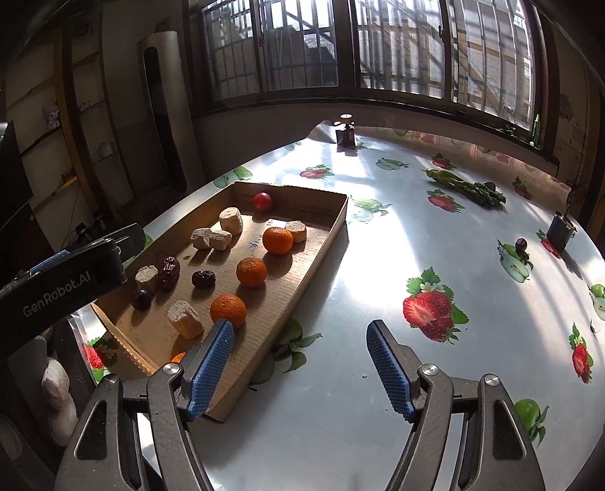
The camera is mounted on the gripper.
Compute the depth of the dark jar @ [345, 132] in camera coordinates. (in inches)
about 23.5 in
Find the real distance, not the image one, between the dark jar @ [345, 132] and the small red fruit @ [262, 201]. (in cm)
about 43.0 cm
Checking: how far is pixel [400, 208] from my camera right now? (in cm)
about 33.9 cm
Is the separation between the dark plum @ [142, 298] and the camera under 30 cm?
yes
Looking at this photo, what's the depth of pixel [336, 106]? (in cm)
about 113.7 cm
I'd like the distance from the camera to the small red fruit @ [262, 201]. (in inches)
about 13.3 in
